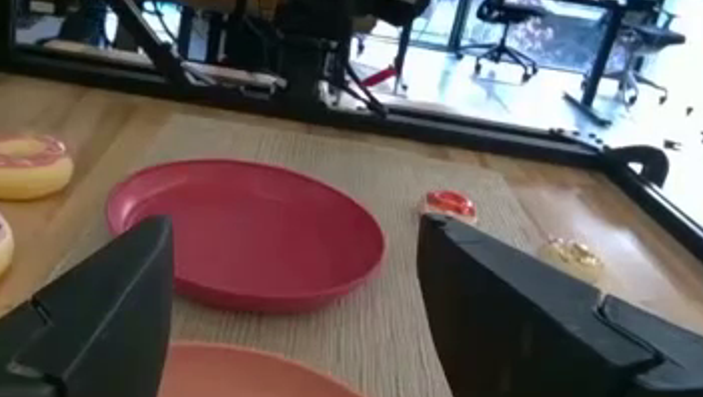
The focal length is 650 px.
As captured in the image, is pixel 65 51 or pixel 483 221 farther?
pixel 65 51

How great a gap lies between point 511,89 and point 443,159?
3.73m

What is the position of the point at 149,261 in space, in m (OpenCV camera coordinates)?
(-0.027, 0.008, 0.084)

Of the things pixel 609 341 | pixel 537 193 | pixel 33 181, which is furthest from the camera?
pixel 537 193

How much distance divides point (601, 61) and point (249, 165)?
427.0cm

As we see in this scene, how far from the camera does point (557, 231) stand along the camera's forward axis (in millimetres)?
618

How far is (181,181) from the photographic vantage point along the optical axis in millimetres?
508

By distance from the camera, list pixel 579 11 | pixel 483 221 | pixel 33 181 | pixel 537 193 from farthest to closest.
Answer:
pixel 579 11
pixel 537 193
pixel 483 221
pixel 33 181

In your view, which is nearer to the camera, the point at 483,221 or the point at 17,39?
the point at 483,221

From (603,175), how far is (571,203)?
0.12 meters

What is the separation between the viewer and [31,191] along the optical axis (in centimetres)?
45.6

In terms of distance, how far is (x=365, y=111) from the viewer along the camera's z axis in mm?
774

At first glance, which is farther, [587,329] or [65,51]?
[65,51]

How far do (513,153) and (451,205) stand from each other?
8.42 inches

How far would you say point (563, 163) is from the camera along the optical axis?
2.635 ft

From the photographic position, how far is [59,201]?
1.526 feet

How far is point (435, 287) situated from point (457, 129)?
70.1 cm

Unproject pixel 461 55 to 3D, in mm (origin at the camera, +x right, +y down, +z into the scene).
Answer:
(738, -985, 4558)

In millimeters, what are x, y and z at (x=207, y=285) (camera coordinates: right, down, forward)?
(-84, 50, 375)

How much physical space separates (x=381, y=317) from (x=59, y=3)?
1.807ft

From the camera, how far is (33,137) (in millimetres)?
487

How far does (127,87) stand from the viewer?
72.0 cm

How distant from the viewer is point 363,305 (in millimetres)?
438
